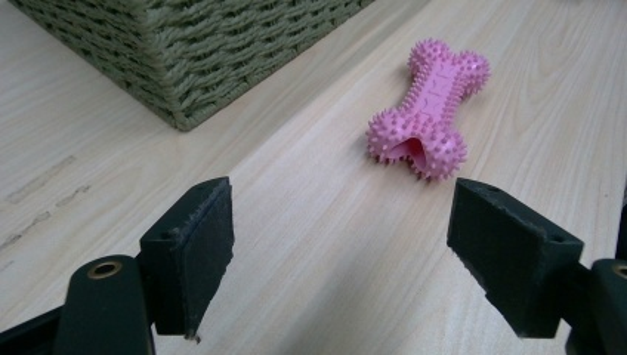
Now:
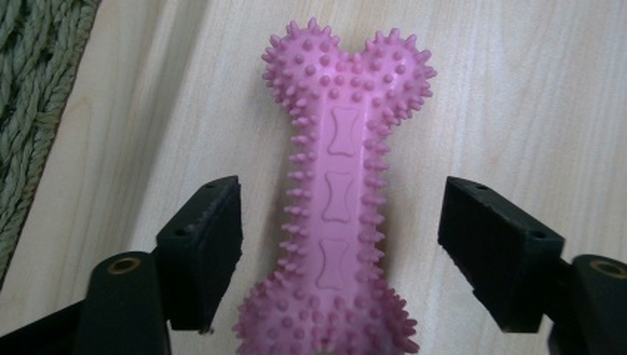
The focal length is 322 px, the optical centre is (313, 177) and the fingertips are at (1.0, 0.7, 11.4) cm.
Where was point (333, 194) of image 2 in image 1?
[427, 104]
